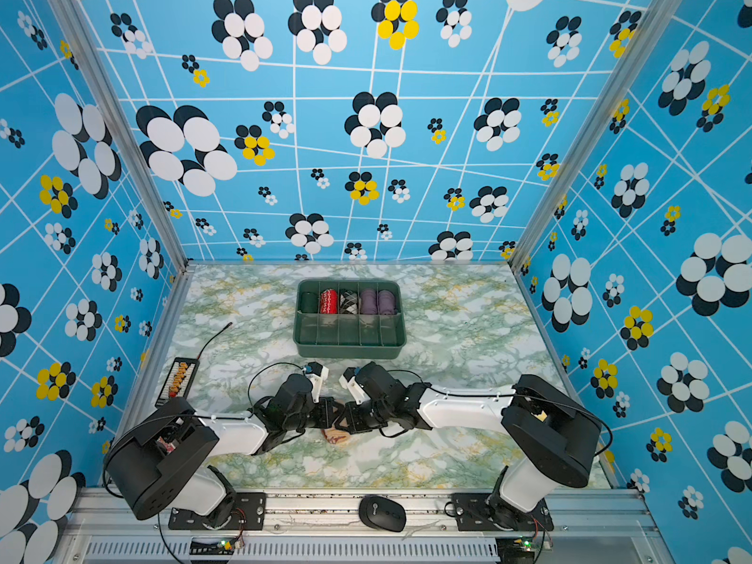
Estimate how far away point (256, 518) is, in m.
0.74
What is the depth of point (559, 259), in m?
1.04
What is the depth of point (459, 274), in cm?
119.1
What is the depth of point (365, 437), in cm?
85.4
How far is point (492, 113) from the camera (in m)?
0.88
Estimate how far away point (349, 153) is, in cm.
96.0
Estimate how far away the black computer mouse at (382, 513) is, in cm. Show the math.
Opposite edges: (358, 513), (405, 513)
Actual span ~ 9.9 cm
Span in the image = 405 - 358 = 47 px
Focal length ~ 350 px
Depth = focal length * actual span / span in the image = 350 * 9.9 / 47 = 73.7 cm
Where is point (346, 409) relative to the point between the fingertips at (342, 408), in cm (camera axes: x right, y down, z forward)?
0.3, -3.0, -9.4
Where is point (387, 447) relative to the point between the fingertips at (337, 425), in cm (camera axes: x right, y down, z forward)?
12.1, 4.8, -1.4
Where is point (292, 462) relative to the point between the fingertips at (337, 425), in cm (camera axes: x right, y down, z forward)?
-10.7, 7.6, -3.2
